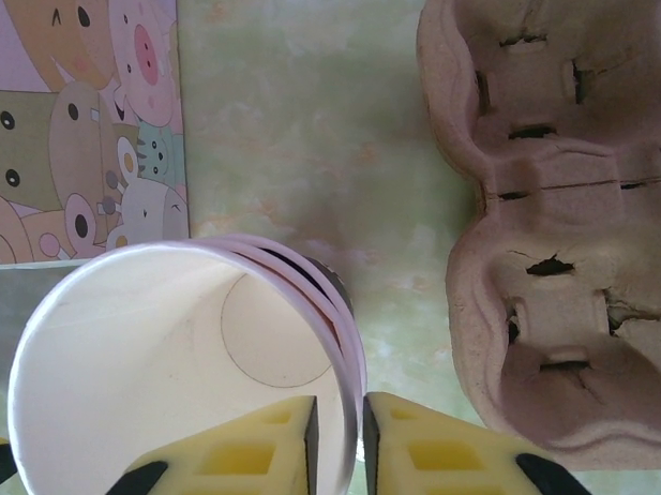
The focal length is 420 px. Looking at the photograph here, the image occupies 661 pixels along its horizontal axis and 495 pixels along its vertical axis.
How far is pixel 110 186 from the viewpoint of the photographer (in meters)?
0.178

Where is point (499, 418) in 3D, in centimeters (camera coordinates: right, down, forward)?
(6.5, 6.6, 16.0)

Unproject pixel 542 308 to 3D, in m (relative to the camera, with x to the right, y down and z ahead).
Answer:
(0.102, 0.029, 0.198)

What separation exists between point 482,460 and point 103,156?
0.579ft

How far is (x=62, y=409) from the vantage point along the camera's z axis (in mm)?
113

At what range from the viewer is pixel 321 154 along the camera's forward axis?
0.781 ft

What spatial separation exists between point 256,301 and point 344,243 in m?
0.064

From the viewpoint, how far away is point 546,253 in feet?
0.618

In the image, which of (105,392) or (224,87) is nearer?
(105,392)

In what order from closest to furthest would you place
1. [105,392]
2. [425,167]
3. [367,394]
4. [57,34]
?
[367,394] → [105,392] → [57,34] → [425,167]

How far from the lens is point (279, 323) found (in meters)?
0.202

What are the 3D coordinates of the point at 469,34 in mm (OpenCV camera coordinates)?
(63, -97, 188)

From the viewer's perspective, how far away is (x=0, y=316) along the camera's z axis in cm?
27.1

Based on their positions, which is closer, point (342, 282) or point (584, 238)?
point (584, 238)

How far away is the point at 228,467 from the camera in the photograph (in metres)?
0.070

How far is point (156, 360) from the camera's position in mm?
150

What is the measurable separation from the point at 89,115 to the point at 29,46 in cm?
3.1

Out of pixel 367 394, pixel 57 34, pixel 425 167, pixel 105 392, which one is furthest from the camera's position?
pixel 425 167

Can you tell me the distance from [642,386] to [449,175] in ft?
0.432

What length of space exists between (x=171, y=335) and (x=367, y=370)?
0.393 feet

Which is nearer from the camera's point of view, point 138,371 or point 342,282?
point 138,371

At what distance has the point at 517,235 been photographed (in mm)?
175

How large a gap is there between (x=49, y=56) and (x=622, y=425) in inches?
9.82
